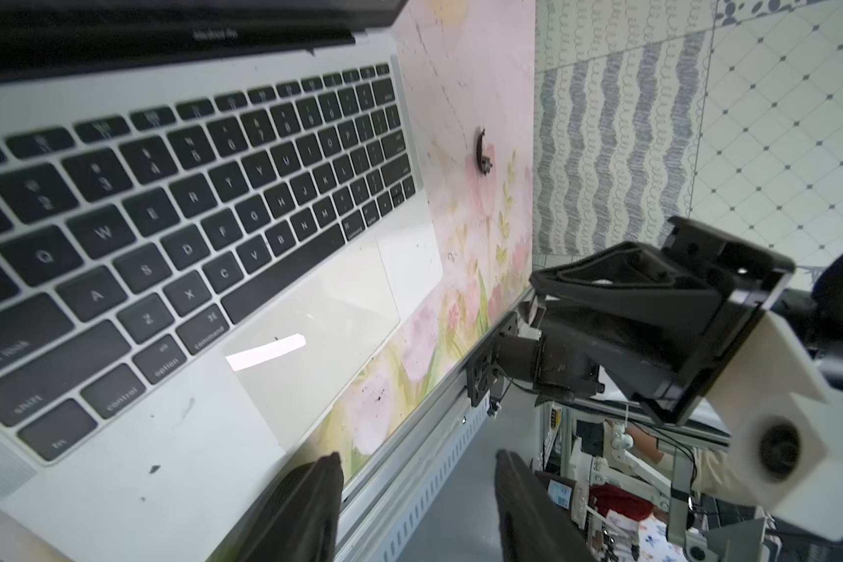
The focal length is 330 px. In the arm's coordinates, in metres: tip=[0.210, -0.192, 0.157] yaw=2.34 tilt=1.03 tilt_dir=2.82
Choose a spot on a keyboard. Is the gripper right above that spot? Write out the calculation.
Keyboard: at (143, 221)
Spot straight below the gripper: (418, 473)
Error right in the picture ≈ -0.022 m
Error up in the picture ≈ 0.073 m
Picture right, in the arm's axes = (cos(yaw), sin(yaw)) = (cos(2.34), sin(2.34)) = (-0.696, 0.718)
Picture up, in the arm's axes = (-sin(yaw), cos(yaw)) = (-0.718, -0.696)
Move = error right × picture right + error up × picture up = -0.022 × (-0.696, 0.718) + 0.073 × (-0.718, -0.696) = (-0.037, -0.067) m
Goal = tip + move = (0.210, -0.192) + (-0.037, -0.067) = (0.173, -0.259) m
Length of the move = √((-0.037)² + (-0.067)²) = 0.077 m
Lined up (within 0.02 m)? 0.077 ≥ 0.02, so no
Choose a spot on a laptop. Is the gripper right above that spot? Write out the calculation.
Laptop: at (195, 257)
Spot straight below the gripper: (418, 473)
Error right in the picture ≈ -0.002 m
Error up in the picture ≈ 0.059 m
Picture right, in the arm's axes = (cos(yaw), sin(yaw)) = (cos(2.34), sin(2.34)) = (-0.696, 0.718)
Picture up, in the arm's axes = (-sin(yaw), cos(yaw)) = (-0.718, -0.696)
Move = error right × picture right + error up × picture up = -0.002 × (-0.696, 0.718) + 0.059 × (-0.718, -0.696) = (-0.041, -0.042) m
Goal = tip + move = (0.210, -0.192) + (-0.041, -0.042) = (0.169, -0.234) m
Length of the move = √((-0.041)² + (-0.042)²) = 0.059 m
Lined up (within 0.02 m)? 0.059 ≥ 0.02, so no
